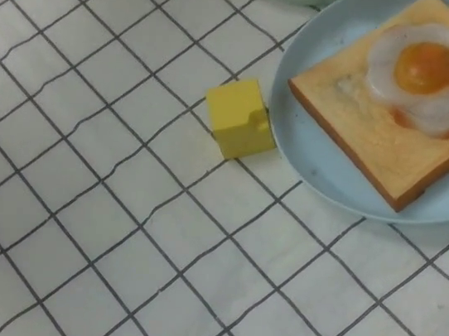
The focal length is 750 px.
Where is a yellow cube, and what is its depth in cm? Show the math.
Pixel: (236, 103)
Opposite edges: (229, 82), (247, 155)
Size in the image = √((247 − 229)² + (155 − 82)²) = 75 px
Physical size ≈ 4.7 cm
Distance from the camera = focal length × physical size ÷ size in the image = 750 × 4.7 ÷ 75 = 47.0 cm
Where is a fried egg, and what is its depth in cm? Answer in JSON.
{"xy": [424, 72], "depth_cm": 46.8}
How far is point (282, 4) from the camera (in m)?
0.547
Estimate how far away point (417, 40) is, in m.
0.484
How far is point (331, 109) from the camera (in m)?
0.483
